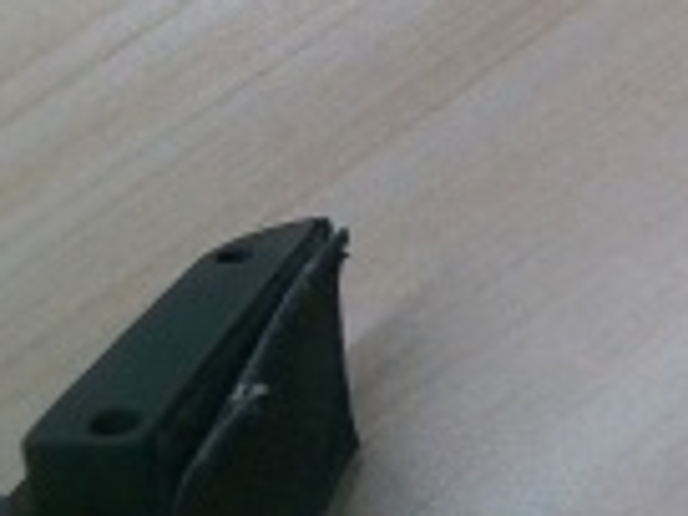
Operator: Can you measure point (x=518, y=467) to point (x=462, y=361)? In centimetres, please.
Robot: About 1.2 centimetres, straight-line.
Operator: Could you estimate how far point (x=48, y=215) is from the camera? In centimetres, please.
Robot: Maybe 12.9 centimetres.
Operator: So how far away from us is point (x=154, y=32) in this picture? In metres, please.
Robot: Looks like 0.138 metres.
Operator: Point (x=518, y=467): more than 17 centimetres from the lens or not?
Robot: No.
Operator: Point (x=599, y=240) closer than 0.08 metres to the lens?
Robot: No.
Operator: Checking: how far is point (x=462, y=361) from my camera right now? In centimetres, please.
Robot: That's 11.1 centimetres.
